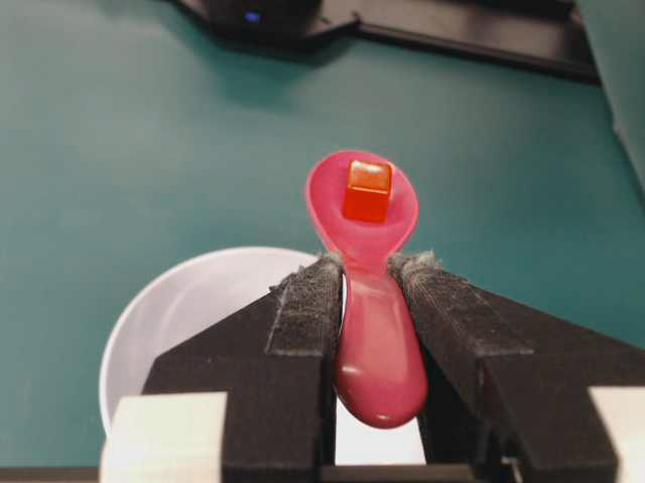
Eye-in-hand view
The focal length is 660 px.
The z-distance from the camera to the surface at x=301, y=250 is 17 inches.
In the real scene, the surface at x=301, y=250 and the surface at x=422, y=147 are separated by 7 inches, point to point.
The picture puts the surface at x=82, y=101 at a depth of 19 inches.
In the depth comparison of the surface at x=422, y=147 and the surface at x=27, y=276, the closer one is the surface at x=27, y=276.
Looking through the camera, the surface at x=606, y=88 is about 26 inches away.
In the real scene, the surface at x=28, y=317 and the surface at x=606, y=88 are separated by 22 inches, point to point.
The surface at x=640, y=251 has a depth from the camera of 20 inches.
